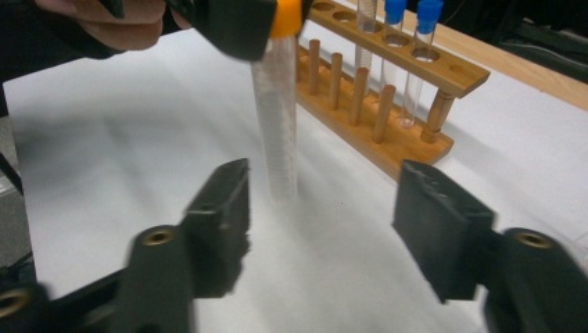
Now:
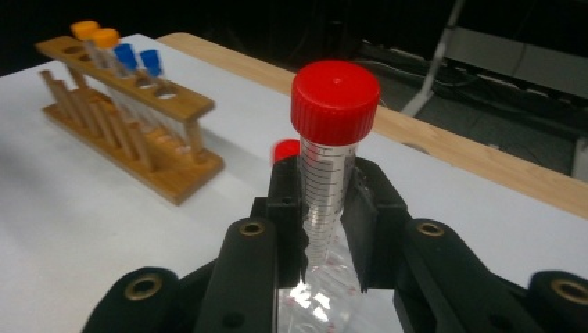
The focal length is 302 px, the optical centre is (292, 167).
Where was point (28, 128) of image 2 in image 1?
[238, 75]
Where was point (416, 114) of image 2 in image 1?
hidden
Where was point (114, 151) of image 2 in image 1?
[329, 113]
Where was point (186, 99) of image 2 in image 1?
[457, 66]
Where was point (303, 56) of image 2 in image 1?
hidden
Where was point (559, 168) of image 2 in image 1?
out of view
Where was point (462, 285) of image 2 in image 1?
on the gripper
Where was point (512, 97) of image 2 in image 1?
out of view
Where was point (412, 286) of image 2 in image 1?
on the gripper
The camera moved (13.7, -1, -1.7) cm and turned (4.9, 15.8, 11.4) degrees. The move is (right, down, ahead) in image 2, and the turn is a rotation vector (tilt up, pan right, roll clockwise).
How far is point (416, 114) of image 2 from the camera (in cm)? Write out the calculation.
Same point in image 1: hidden, so can't triangulate
Depth: about 152.1 cm
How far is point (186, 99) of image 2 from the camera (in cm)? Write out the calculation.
Same point in image 1: (457, 66)
Lens distortion: small
Without the rotation = (457, 66) rotated by (-4.9, -15.8, -11.4) degrees = (341, 83)
Shift in x = 341 - 186 = 155 px
Pixels from centre = 341 - 292 = 49 px
Depth = (focal length * move right - pixels from centre * move ahead) / shift = (302 * 13.7 - 49 * (-1.7)) / 155 = (4137.4 - (-83.3)) / 155 = 4220.7 / 155 = 27.2 cm
